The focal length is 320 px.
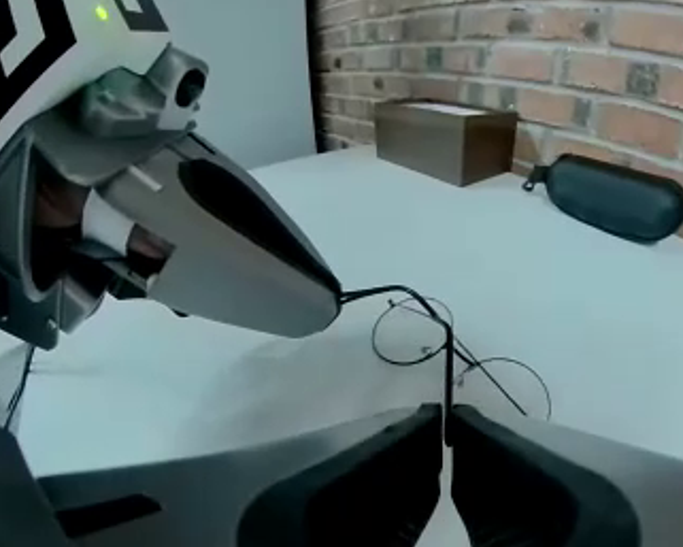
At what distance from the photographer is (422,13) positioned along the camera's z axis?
46.4 cm

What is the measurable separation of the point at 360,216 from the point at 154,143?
26.3 cm

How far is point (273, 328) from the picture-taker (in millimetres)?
139

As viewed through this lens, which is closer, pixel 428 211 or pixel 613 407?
pixel 613 407

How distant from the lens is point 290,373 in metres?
0.21

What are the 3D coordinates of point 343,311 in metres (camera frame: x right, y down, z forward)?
(0.001, 0.029, 0.245)

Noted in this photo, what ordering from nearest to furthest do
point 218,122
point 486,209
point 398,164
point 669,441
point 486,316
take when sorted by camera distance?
point 669,441 < point 486,316 < point 486,209 < point 398,164 < point 218,122

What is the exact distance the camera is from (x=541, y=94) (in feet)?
1.13

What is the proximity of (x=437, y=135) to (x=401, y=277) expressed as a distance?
9.57 inches

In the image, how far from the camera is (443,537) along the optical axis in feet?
0.38

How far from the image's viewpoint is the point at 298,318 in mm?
141

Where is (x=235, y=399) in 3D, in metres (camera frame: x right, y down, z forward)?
(-0.067, 0.076, 0.199)

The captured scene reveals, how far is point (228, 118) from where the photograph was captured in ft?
2.40

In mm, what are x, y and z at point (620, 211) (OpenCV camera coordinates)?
(274, -60, 236)

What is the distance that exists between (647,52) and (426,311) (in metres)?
0.38

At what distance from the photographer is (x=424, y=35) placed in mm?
482

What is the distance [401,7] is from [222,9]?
1.296ft

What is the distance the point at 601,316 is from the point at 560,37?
366 millimetres

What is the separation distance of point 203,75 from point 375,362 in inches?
7.02

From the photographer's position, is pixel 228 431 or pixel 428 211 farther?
pixel 428 211

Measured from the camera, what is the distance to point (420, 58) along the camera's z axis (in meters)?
0.51

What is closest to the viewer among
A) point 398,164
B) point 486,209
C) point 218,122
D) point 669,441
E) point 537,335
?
point 669,441

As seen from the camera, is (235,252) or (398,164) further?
(398,164)
